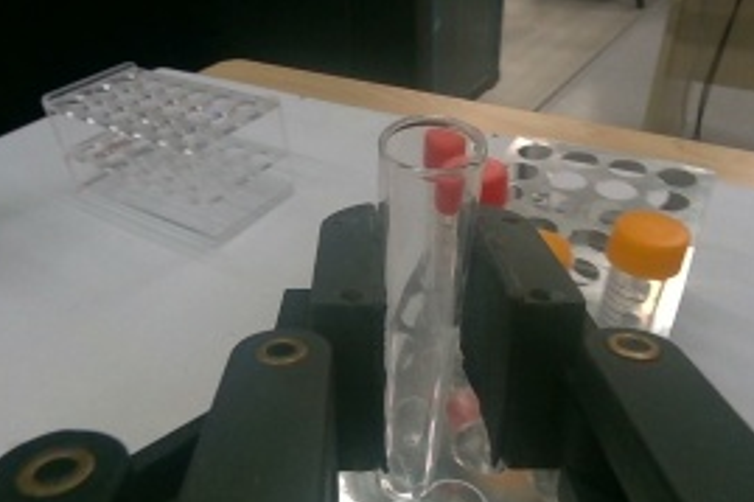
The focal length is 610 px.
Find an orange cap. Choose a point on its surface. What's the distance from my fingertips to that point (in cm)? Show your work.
Where the fingertips would meet: at (425, 299), depth ≈ 11.2 cm
Orange cap: at (648, 239), depth ≈ 16.6 cm
Ahead = object depth − fingertip depth = 16.6 − 11.2 = 5.4 cm
Right of the fingertips ≈ 6.5 cm
Down from the fingertips ≈ -1.3 cm
Distance = √(ahead² + right² + down²) = √(5.4² + 6.5² + (-1.3)²) = 8.5 cm
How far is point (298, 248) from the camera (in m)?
0.392
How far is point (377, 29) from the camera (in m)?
1.605
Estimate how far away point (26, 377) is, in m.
0.312
